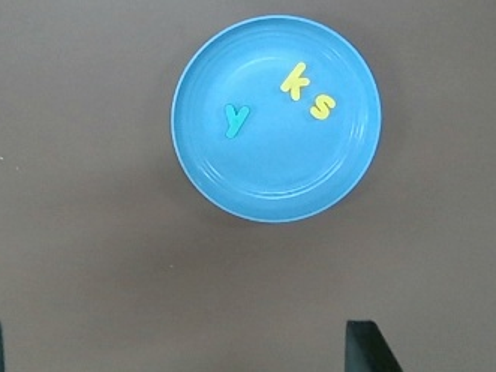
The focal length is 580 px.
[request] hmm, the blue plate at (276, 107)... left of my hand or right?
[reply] Pretty sure it's right.
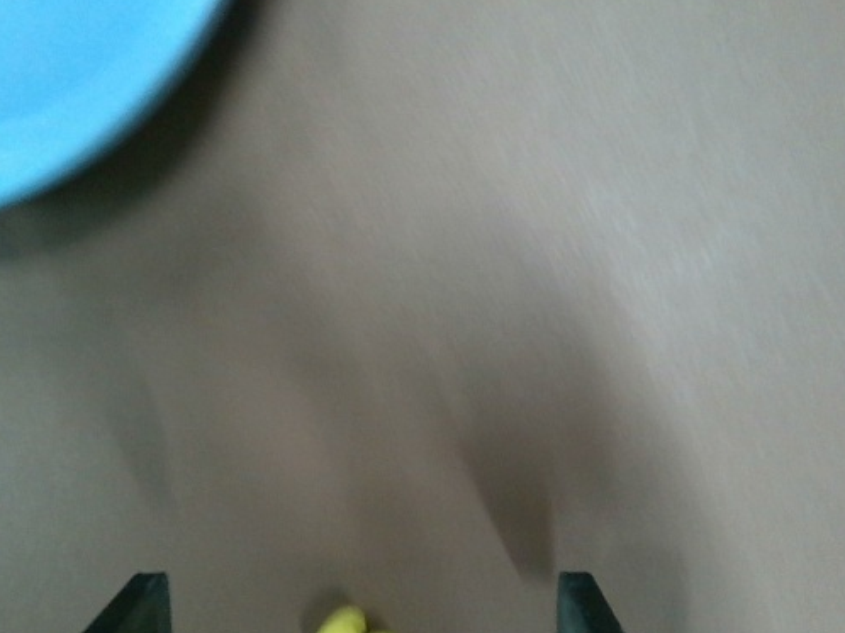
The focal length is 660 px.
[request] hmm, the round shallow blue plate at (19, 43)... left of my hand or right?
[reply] Pretty sure it's left.
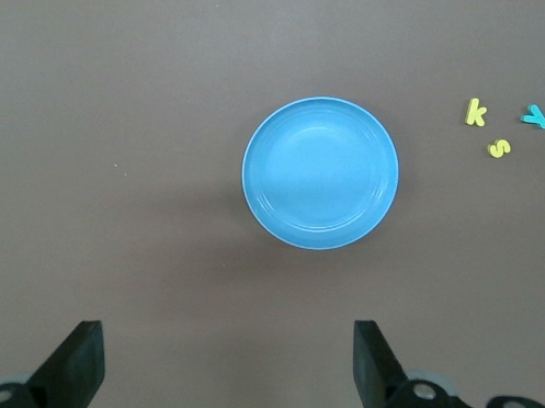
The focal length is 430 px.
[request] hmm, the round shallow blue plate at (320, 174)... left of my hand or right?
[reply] Pretty sure it's right.
